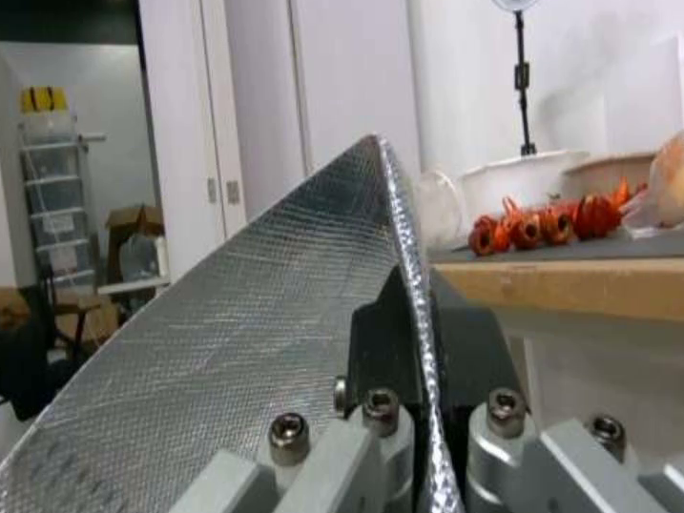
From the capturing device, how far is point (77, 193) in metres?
3.530

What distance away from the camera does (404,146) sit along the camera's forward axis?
149.7 centimetres

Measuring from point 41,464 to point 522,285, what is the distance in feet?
0.939

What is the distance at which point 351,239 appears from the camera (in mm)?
173

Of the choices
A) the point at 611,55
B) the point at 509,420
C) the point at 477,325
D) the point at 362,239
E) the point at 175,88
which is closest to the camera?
the point at 509,420

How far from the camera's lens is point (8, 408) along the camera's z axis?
243.0 cm

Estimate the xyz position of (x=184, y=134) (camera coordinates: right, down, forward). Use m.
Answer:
(-0.399, -0.231, 1.226)

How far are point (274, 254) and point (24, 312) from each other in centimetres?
259.9

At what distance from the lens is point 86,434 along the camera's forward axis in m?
0.168

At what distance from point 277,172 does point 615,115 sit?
85.9cm

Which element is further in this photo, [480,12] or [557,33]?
[480,12]

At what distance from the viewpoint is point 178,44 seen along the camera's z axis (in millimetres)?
1208

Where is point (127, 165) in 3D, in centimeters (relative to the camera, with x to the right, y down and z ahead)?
(-226.2, -71.7, 511.4)

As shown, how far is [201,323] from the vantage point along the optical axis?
173mm

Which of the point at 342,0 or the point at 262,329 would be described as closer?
the point at 262,329

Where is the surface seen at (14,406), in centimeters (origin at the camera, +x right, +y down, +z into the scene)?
(-148.4, 51.6, 219.7)

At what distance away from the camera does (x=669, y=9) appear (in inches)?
32.03

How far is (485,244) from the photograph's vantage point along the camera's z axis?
1.551 ft

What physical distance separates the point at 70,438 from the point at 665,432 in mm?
1080

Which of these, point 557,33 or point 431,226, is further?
point 557,33

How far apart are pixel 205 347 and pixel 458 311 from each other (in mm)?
97

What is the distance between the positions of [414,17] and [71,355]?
2.234m

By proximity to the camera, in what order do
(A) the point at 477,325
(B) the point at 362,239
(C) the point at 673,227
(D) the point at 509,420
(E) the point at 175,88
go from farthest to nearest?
(E) the point at 175,88
(C) the point at 673,227
(B) the point at 362,239
(A) the point at 477,325
(D) the point at 509,420
